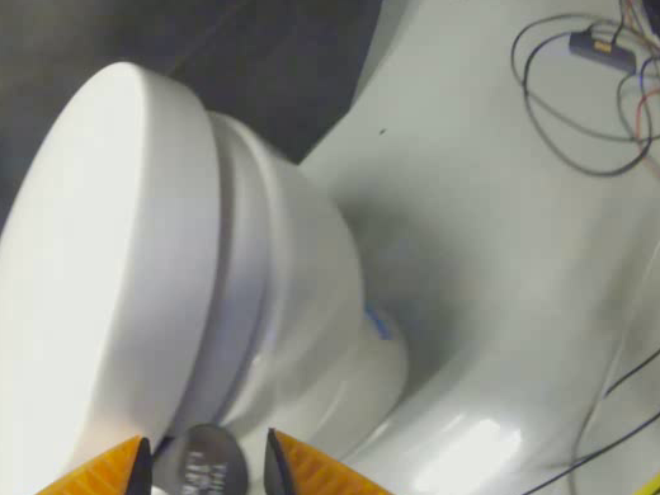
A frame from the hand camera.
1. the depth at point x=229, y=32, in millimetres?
Close to 557 mm.
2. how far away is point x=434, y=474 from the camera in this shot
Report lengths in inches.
I'd estimate 16.5 in.
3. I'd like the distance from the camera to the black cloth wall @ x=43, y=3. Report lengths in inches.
The depth is 14.7 in.
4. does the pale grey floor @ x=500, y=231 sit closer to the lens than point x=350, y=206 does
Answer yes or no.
yes
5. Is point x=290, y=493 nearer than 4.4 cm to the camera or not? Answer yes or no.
no
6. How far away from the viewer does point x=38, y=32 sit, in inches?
Looks like 15.7 in.
